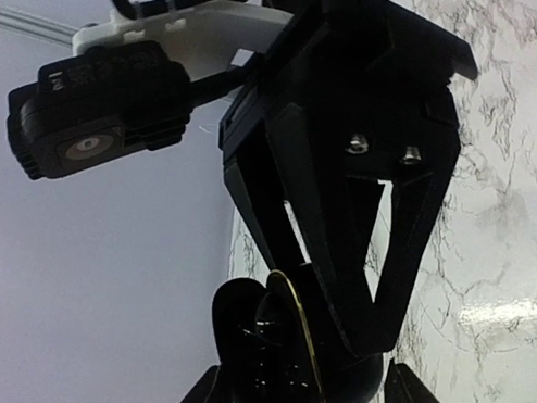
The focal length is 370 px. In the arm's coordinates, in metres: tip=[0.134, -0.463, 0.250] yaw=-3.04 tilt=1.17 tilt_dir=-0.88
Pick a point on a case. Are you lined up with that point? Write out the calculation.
Case: pixel (276, 359)
Where the gripper would land if lowered straight down: (326, 381)
Offset right in the image: about -0.022 m
Offset up in the image: about 0.006 m
Image right, in the arm's axes = (cos(yaw), sin(yaw)) = (cos(-3.04), sin(-3.04)) = (-0.995, -0.101)
Image up, in the arm's axes = (-sin(yaw), cos(yaw)) = (0.101, -0.995)
Move = offset right * image right + offset up * image up = -0.022 * (-0.995, -0.101) + 0.006 * (0.101, -0.995) = (0.022, -0.004) m
Goal = tip + move = (0.134, -0.463) + (0.022, -0.004) = (0.156, -0.467) m
Length of the move = sqrt(0.022^2 + (-0.004)^2) = 0.022 m
Lined up (within 0.02 m)? 0.022 >= 0.02, so no
